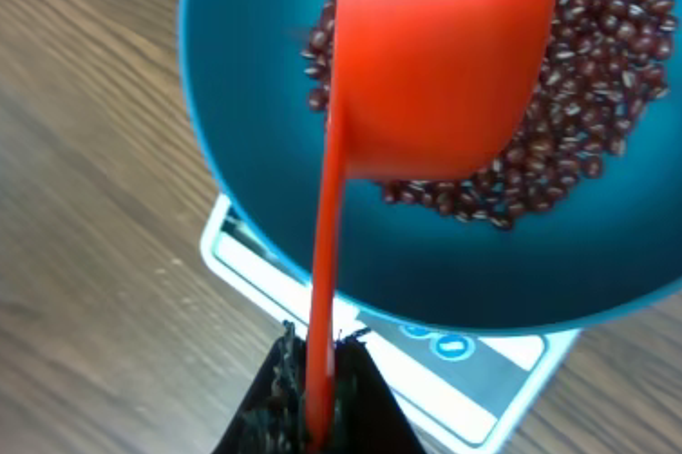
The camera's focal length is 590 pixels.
- Is the scale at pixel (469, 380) leftwards compared to the claw?
- no
- Gripper-frame vertical error to the scale? Round it. Spell it out.
- ten centimetres down
- Work out how far the scale is from the camera's viewpoint. Round it. Spell it out.
- twenty-two centimetres
